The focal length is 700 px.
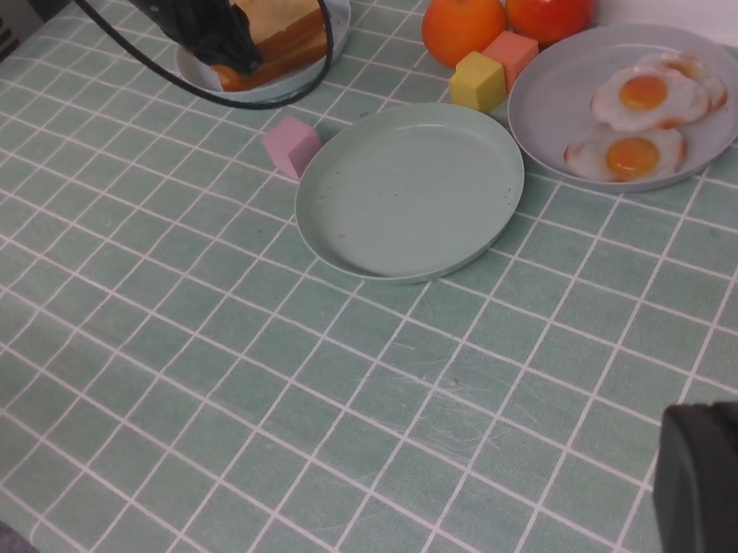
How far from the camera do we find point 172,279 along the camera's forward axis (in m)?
0.61

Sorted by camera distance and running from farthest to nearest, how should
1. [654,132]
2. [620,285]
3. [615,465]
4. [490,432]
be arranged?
[654,132], [620,285], [490,432], [615,465]

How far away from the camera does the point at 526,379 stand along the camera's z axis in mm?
464

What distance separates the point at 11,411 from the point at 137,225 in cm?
19.2

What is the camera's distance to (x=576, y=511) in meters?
0.40

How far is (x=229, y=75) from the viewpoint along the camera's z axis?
2.323ft

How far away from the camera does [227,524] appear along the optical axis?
46.3 centimetres

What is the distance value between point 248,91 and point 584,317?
1.358 ft

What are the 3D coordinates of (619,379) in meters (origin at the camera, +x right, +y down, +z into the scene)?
(0.164, 0.067, 0.445)

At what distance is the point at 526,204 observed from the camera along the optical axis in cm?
55.4

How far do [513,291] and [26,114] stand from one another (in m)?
0.62

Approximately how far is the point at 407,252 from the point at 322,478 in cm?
18.8

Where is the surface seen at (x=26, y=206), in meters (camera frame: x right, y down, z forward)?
(-0.338, -0.069, 0.729)

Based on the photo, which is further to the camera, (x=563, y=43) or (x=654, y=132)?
(x=563, y=43)

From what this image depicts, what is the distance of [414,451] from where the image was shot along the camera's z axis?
45.6 centimetres

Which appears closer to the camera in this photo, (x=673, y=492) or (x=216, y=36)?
(x=673, y=492)

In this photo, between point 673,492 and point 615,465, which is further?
point 615,465

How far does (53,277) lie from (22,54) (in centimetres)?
42.1

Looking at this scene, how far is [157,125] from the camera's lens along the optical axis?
755mm

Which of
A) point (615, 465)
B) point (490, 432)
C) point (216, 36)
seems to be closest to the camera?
point (615, 465)

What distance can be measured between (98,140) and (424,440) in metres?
0.51

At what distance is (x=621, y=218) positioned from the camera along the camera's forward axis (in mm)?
521

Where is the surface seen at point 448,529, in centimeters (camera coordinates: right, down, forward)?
(4.8, 15.4, 41.9)
